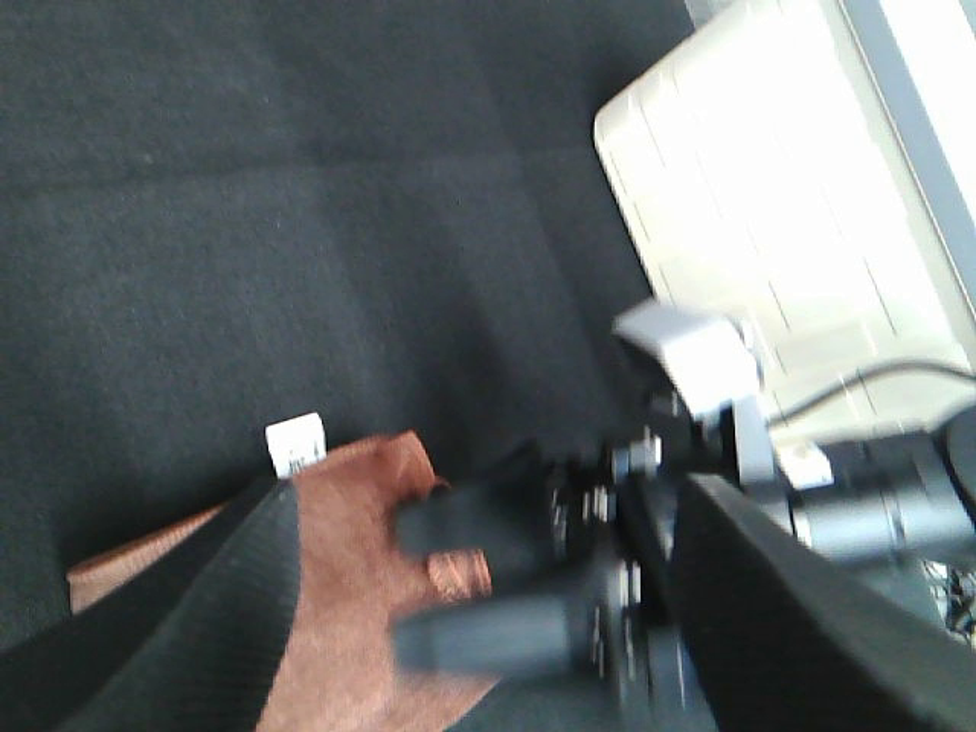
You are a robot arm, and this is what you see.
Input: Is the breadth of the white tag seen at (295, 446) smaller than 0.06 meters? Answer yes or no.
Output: Yes
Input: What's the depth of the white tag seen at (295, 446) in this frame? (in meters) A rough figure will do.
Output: 0.35 meters
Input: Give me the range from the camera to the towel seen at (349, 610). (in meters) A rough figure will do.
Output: 0.33 meters
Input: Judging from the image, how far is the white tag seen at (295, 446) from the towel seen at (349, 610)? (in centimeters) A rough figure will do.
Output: 8 centimeters
